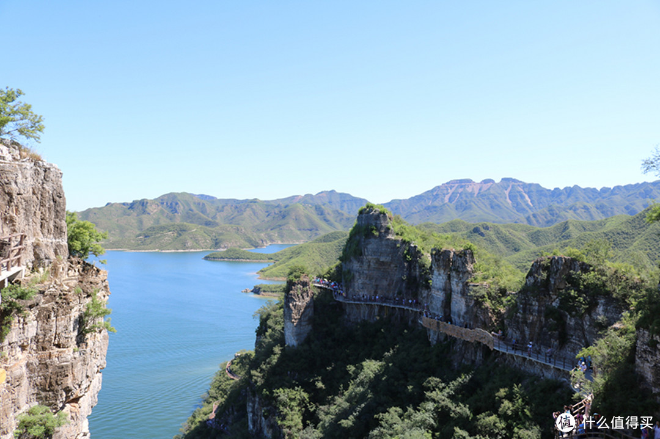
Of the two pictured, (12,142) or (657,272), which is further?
(657,272)

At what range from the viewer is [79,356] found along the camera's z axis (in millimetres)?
16375

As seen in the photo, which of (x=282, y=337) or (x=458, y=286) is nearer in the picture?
(x=458, y=286)

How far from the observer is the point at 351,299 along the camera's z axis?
47656 mm

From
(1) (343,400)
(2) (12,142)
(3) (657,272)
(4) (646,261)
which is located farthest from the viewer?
(1) (343,400)

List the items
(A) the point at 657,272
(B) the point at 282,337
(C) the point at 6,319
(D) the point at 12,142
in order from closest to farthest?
(C) the point at 6,319, (D) the point at 12,142, (A) the point at 657,272, (B) the point at 282,337

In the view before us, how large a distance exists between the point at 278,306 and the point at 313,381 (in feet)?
62.4

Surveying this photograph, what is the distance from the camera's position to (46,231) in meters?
16.1

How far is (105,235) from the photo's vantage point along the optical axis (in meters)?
24.9

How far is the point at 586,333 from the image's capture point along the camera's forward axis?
25.1 meters

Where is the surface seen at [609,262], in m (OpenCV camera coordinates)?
(16.87, 2.62, 26.17)

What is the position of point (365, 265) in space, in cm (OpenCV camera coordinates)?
(387, 503, 4697)

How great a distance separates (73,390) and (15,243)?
19.0 ft

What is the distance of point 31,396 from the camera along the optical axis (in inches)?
577

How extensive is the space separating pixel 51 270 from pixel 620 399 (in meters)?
22.7

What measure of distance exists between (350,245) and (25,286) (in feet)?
121

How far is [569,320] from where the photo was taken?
26.3 m

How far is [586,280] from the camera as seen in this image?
25.9m

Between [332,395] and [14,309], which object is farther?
[332,395]

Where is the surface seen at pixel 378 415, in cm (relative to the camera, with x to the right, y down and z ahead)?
(353, 1426, 3153)

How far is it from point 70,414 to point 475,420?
2171cm

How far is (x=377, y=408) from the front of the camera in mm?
33062

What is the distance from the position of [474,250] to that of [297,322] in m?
20.7
